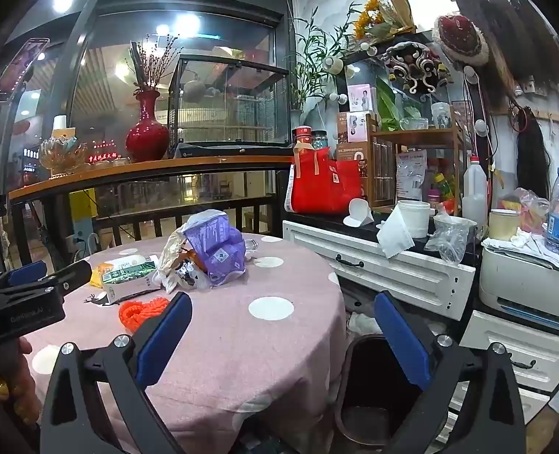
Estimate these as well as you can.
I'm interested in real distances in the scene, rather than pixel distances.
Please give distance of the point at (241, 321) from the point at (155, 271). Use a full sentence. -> From the point at (241, 321) to the point at (155, 271) it is 20.1 cm.
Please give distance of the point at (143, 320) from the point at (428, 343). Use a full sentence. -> From the point at (143, 320) to the point at (428, 343) it is 29.8 cm.
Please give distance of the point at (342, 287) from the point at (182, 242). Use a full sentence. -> From the point at (342, 287) to the point at (182, 242) it is 73.0 cm.
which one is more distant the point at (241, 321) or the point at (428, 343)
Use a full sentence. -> Of the point at (241, 321) and the point at (428, 343), the one with the larger depth is the point at (241, 321).
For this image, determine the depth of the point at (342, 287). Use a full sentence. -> Seen from the camera, the point at (342, 287) lies at a depth of 92.1 cm.
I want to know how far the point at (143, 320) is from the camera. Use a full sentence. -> Measured from the camera, the point at (143, 320) is 23.3 cm away.
